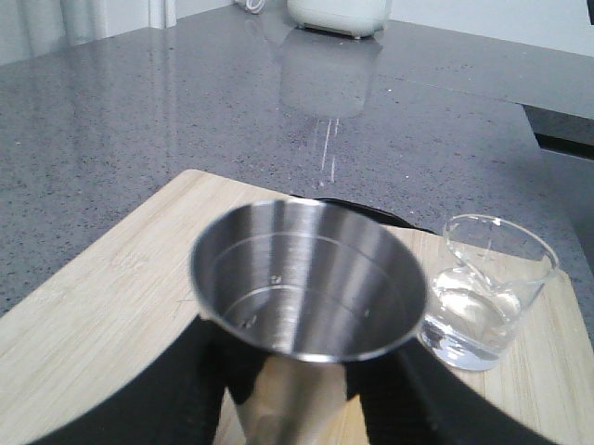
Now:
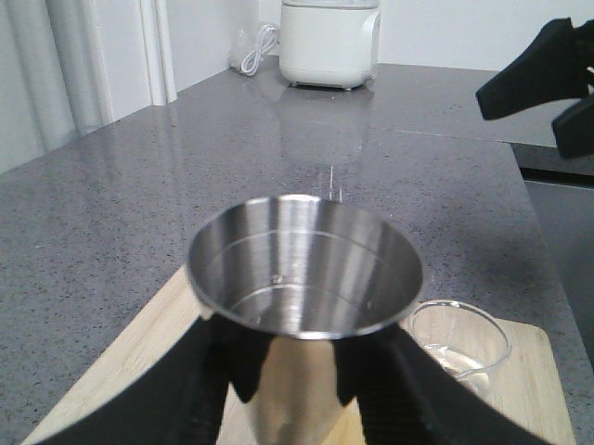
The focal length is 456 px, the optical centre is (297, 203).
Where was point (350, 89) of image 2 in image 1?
[359, 38]
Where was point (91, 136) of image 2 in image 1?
[82, 47]
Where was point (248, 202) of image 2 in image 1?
moved
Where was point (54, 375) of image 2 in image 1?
[31, 266]
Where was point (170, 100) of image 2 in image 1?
[169, 25]
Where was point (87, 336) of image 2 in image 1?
[70, 234]
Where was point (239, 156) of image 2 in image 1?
[242, 84]
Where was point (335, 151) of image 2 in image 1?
[343, 92]
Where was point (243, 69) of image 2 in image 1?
[248, 6]
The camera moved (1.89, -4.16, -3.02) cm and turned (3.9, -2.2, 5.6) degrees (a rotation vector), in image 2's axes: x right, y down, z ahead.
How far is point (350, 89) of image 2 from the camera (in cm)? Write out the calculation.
Same point in image 1: (359, 38)
Lens distortion: small
With the camera's turn undone = (359, 38) rotated by (-3.9, 2.2, -5.6) degrees = (361, 66)
Disparity in y = 66 - 89 = -23 px
Pixels from centre = 66 - 203 = -137 px
Depth = (focal length * move down - pixels from centre * move ahead) / disparity = (456 * (-4.16) - (-137) * (-3.02)) / (-23) = (-1896.96 - 413.74) / (-23) = -2310.7 / (-23) = 100.5 cm
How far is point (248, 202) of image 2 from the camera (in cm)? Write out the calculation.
Same point in image 1: it moved, so can't triangulate
Depth ≈ 10.3 cm
